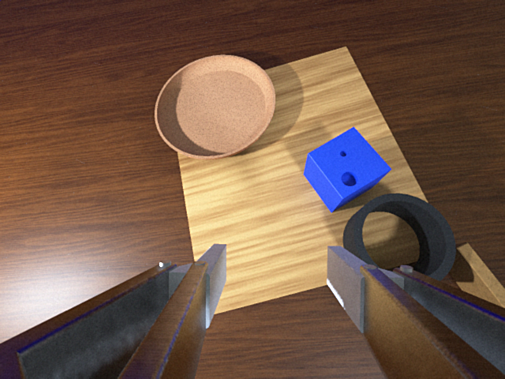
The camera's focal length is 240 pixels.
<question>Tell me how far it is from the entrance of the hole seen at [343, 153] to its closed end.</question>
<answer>0.6 cm</answer>
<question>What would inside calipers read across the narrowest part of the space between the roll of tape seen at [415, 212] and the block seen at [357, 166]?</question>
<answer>1.5 cm</answer>
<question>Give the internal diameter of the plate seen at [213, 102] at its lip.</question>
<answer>17.2 cm</answer>
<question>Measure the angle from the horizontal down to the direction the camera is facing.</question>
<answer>70°</answer>
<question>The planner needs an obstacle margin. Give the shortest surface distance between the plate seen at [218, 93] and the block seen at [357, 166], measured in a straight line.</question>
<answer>7.5 cm</answer>
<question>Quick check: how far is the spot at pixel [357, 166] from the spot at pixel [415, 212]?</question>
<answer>8.1 cm</answer>
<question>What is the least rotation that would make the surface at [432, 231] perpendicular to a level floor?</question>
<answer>0°</answer>
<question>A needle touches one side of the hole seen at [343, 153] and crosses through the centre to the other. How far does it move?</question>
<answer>0.7 cm</answer>
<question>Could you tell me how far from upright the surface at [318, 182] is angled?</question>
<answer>0°</answer>
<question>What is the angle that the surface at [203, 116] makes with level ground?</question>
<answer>0°</answer>
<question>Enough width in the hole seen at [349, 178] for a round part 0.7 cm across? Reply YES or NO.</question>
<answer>YES</answer>
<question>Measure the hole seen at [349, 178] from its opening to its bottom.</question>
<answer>1.0 cm</answer>
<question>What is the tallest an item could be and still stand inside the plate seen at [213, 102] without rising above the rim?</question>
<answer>1.6 cm</answer>
